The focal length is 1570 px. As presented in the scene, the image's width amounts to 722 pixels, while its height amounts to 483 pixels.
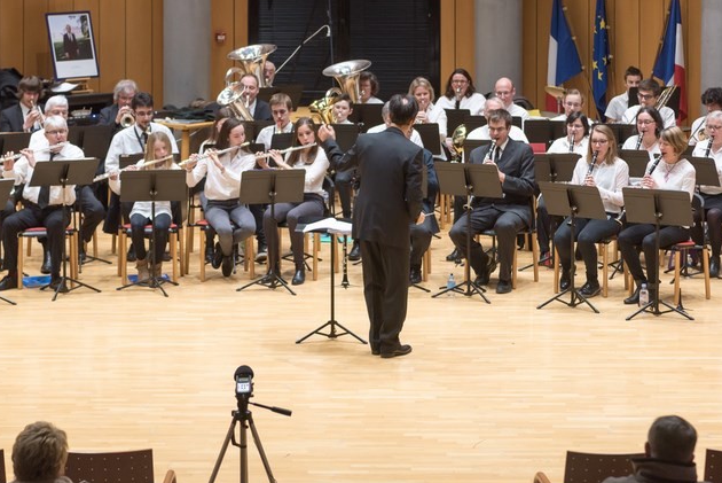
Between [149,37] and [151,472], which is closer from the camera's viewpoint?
[151,472]

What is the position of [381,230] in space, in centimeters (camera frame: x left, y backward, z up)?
(-13, -1023, 7)

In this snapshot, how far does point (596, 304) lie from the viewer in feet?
40.2

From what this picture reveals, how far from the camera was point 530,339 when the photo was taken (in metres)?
11.1

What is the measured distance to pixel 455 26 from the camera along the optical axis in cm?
1974

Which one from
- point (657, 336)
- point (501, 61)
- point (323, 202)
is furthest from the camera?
point (501, 61)

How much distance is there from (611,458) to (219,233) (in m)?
7.19

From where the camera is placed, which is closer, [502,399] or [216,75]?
[502,399]

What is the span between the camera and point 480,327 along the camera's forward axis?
11.4 m

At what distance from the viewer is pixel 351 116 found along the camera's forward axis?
15.1 meters

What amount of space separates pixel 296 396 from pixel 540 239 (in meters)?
4.57

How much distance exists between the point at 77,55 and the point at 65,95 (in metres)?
1.26

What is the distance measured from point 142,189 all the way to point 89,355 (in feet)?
6.58

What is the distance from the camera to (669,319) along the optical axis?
1168 cm

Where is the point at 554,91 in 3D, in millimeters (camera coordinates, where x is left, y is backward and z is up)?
(-2149, -17442, 1671)

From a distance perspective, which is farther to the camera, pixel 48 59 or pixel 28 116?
pixel 48 59

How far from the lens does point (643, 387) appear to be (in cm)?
979

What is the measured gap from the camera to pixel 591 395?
31.6ft

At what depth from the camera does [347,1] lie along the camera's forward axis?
19831mm

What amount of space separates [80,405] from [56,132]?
13.3ft

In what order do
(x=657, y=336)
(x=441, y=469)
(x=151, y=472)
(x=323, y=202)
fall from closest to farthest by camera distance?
(x=151, y=472) < (x=441, y=469) < (x=657, y=336) < (x=323, y=202)

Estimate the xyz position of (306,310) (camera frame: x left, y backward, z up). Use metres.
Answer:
(0.41, -11.97, -0.52)

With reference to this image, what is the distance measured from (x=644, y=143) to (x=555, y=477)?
5.63 metres
